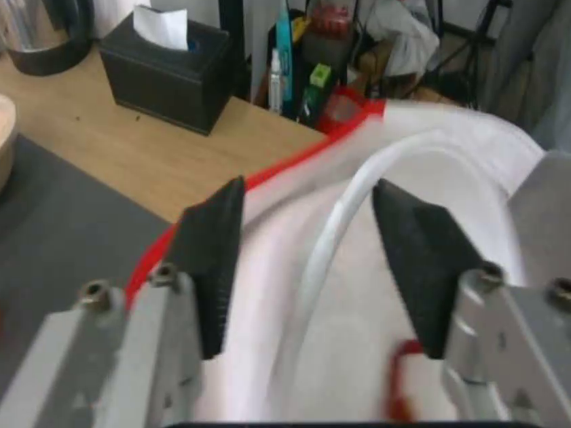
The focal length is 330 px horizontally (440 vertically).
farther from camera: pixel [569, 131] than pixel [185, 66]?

yes

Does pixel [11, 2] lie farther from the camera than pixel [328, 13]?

no

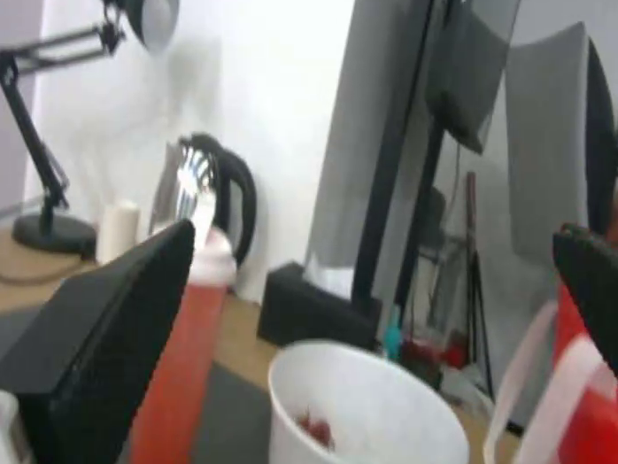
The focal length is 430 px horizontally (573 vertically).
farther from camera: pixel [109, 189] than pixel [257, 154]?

yes

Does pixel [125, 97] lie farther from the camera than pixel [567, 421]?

yes

